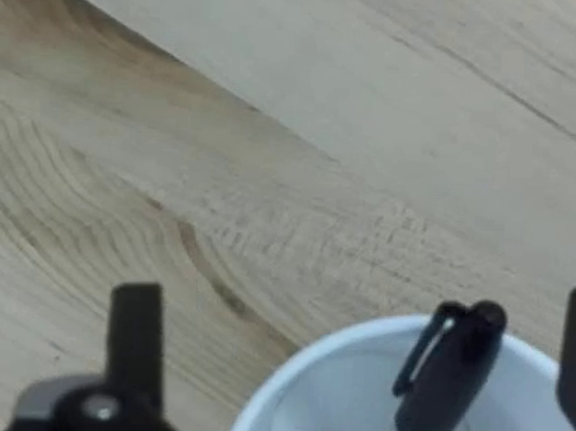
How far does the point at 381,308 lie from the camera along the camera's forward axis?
0.326 meters

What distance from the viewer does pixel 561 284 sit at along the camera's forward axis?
0.329m

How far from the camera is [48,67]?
0.327 meters

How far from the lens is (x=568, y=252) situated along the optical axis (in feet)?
1.082

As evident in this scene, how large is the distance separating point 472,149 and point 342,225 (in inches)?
1.86

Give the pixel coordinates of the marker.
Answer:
(429, 423)

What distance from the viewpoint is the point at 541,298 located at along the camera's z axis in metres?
0.329

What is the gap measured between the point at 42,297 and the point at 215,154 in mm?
72

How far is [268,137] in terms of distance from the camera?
328 mm

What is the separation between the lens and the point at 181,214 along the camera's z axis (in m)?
0.325

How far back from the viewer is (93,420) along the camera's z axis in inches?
4.58

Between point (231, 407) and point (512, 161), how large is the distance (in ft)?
0.384

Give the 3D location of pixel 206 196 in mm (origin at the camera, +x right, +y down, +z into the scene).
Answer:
(-26, -6, 326)

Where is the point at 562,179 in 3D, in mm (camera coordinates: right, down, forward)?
(85, -11, 331)
